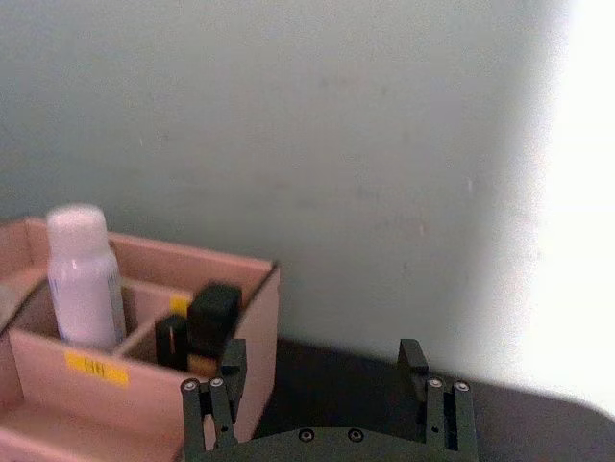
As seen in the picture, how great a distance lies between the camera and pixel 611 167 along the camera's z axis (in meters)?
0.327

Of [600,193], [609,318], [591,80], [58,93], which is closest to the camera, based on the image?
[591,80]

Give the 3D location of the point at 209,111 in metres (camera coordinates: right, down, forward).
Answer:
(-0.098, -0.124, 0.391)

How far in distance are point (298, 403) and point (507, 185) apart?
285mm

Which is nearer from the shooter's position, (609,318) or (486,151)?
(486,151)

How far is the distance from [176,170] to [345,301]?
0.792ft

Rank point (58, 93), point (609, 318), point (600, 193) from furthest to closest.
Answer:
1. point (58, 93)
2. point (609, 318)
3. point (600, 193)

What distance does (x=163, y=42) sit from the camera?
1.235ft

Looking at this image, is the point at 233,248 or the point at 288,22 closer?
the point at 288,22

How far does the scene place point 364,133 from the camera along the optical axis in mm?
364

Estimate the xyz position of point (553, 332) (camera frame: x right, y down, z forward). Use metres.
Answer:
(0.257, 0.105, 0.388)

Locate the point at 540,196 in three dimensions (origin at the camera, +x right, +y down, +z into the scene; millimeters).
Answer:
(218, -32, 348)

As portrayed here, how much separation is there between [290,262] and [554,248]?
266mm

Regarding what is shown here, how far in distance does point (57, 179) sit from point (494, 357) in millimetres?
558

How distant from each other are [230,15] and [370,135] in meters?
0.173

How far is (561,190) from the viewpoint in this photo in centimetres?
34.2

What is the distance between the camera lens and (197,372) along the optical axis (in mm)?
263

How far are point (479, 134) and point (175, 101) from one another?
304 millimetres

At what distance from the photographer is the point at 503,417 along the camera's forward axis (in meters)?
0.362

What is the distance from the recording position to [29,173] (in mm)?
475

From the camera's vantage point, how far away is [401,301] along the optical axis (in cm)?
41.6

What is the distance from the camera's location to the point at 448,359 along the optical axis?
425mm

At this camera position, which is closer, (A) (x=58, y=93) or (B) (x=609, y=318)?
(B) (x=609, y=318)
